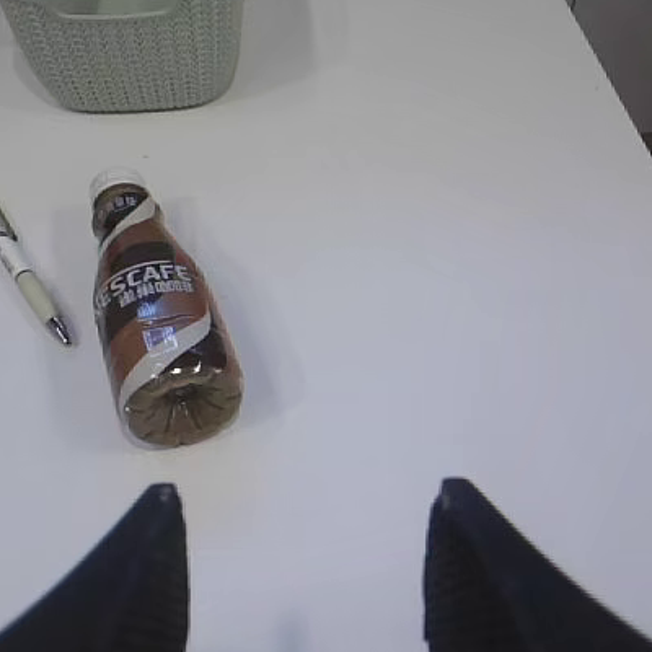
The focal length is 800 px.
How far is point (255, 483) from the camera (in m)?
0.37
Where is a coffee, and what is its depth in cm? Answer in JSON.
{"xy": [155, 313], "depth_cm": 35.7}
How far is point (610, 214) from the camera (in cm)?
47.7
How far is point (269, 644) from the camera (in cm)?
32.5
